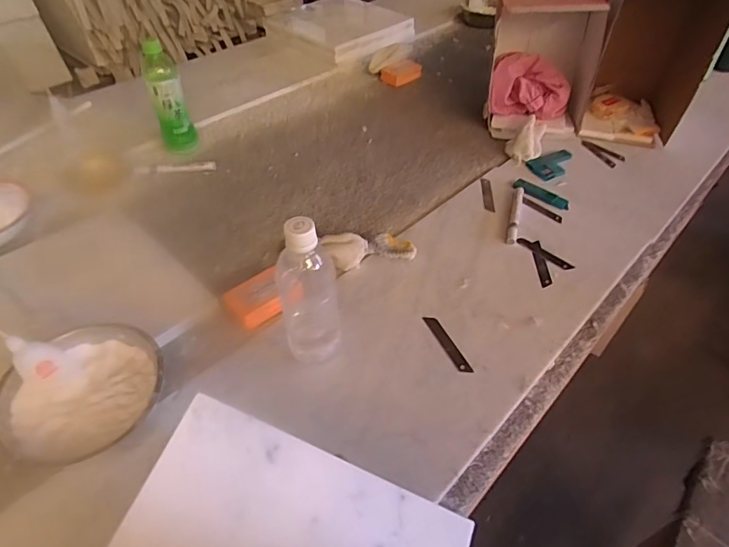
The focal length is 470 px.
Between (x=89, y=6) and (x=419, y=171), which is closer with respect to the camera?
(x=419, y=171)

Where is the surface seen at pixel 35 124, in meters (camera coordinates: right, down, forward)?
(-0.683, -0.310, 1.021)

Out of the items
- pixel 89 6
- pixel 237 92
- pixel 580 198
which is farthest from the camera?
pixel 89 6

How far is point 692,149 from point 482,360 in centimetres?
72.6

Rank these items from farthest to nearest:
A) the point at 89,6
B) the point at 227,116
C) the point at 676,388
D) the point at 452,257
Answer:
1. the point at 89,6
2. the point at 676,388
3. the point at 227,116
4. the point at 452,257

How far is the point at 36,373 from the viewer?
0.53m

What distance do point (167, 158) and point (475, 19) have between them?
104.4cm

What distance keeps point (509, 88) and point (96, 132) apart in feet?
2.73

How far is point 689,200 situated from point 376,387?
703mm

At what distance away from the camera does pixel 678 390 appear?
1432 millimetres

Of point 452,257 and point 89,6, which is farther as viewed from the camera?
point 89,6

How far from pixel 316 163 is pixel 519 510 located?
36.71 inches

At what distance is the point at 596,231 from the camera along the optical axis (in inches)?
30.42

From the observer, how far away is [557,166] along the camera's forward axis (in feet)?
2.88

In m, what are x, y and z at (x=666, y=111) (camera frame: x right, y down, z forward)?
(0.625, -0.333, 0.951)

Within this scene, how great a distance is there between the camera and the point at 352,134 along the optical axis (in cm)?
100.3

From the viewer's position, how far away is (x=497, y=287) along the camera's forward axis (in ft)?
2.21

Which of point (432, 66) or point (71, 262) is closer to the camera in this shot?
point (71, 262)

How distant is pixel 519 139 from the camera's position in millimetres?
925

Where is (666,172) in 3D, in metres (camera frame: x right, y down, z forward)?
(0.590, -0.196, 0.898)

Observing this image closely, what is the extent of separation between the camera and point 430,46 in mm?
1317

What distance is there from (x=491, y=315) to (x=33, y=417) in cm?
54.6

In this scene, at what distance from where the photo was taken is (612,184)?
2.828 feet
